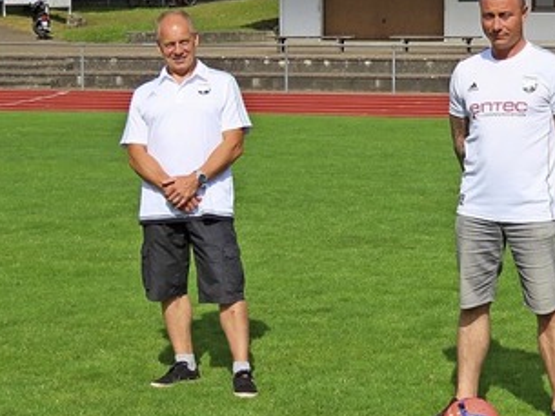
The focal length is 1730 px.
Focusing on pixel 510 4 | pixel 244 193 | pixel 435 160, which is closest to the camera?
pixel 510 4

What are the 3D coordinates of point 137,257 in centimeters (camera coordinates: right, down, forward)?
(-108, 38, 1341)

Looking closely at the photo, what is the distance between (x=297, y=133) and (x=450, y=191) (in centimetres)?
819

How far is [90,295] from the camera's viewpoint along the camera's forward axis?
11.7 m

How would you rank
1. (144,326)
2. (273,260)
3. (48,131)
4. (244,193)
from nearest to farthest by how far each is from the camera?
1. (144,326)
2. (273,260)
3. (244,193)
4. (48,131)

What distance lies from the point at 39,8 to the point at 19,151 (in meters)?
32.7

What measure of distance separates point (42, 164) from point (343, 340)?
1139 centimetres

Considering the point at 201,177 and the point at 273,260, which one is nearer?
the point at 201,177

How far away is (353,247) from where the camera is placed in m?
13.7

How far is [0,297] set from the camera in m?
11.7

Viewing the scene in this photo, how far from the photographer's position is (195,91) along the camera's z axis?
8.44 meters

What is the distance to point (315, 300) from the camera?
11385mm

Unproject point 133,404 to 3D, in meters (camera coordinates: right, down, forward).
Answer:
(-0.70, 0.95, 8.43)

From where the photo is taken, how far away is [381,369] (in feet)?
30.1

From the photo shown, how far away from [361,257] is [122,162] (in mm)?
8371

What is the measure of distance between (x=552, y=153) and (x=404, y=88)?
28666mm

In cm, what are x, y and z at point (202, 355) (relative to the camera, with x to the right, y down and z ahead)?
(-42, 82, 967)

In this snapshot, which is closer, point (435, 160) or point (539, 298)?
point (539, 298)

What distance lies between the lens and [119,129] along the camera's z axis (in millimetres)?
27027

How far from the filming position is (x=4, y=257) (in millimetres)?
13416

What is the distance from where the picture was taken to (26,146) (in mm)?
23506

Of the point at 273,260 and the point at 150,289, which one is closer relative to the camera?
the point at 150,289

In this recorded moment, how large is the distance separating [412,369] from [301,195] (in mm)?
8262
